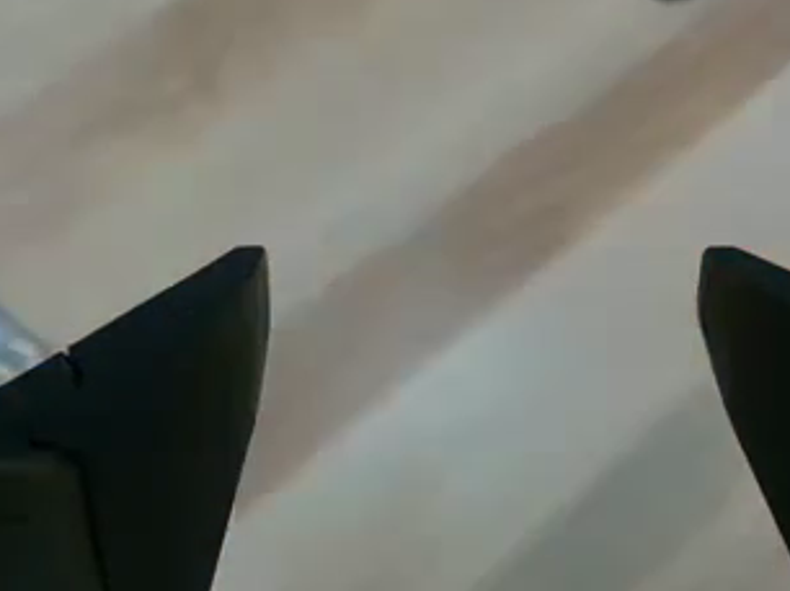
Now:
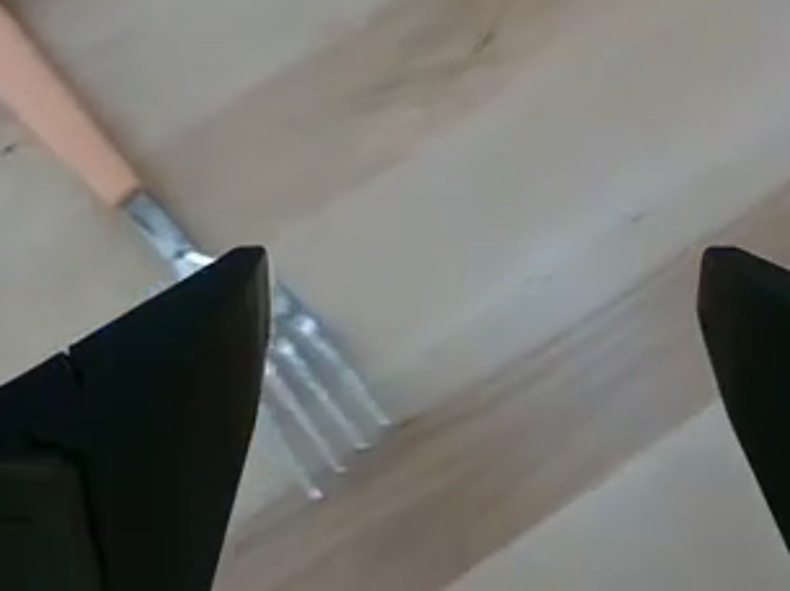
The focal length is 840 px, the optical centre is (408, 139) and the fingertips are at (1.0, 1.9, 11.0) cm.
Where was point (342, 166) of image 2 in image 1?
[67, 192]
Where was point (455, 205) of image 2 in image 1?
[176, 220]
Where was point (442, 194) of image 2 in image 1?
[164, 212]
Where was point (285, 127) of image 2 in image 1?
[10, 160]
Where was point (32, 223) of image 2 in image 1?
out of view
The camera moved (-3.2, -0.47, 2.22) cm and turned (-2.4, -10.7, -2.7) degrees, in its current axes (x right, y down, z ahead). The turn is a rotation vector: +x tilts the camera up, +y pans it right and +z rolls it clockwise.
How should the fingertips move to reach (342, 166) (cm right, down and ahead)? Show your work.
In image 1: (67, 192)
Lens distortion: small
With the camera's turn undone = (67, 192) rotated by (2.4, 10.7, 2.7) degrees = (238, 143)
Shift in x = 238 - 342 = -104 px
Pixels from centre = 238 - 408 = -170 px
Depth = (focal length * move right - pixels from centre * move ahead) / shift = (840 * (-3.2) - (-170) * 2.22) / (-104) = (-2688 - (-377.4)) / (-104) = -2310.6 / (-104) = 22.2 cm
Right of the camera = (x - centre x) * depth / focal length = (342 - 408) * 22.2 / 840 = -1.7 cm
Down from the camera = (y - centre y) * depth / focal length = (166 - 139) * 22.2 / 840 = 0.7 cm
Offset = (right, down, depth) - fingertips = (-1.7, 0.7, 22.2) - (1.0, 1.9, 11.0) = (-2.7, -1.2, 11.2) cm
Is that point where the fingertips would close? no
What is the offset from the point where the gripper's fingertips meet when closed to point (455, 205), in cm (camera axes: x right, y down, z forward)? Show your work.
In image 1: (176, 220)
Lens distortion: small
With the camera's turn undone = (176, 220) rotated by (2.4, 10.7, 2.7) degrees = (336, 175)
Shift in x = 336 - 455 = -119 px
Pixels from centre = 336 - 408 = -72 px
Depth = (focal length * move right - pixels from centre * move ahead) / shift = (840 * (-3.2) - (-72) * 2.22) / (-119) = (-2688 - (-159.84)) / (-119) = -2528.16 / (-119) = 21.2 cm
Right of the camera = (x - centre x) * depth / focal length = (455 - 408) * 21.2 / 840 = 1.2 cm
Down from the camera = (y - centre y) * depth / focal length = (205 - 139) * 21.2 / 840 = 1.7 cm
Offset = (right, down, depth) - fingertips = (1.2, 1.7, 21.2) - (1.0, 1.9, 11.0) = (0.2, -0.2, 10.2) cm
Is that point where the fingertips would close? no
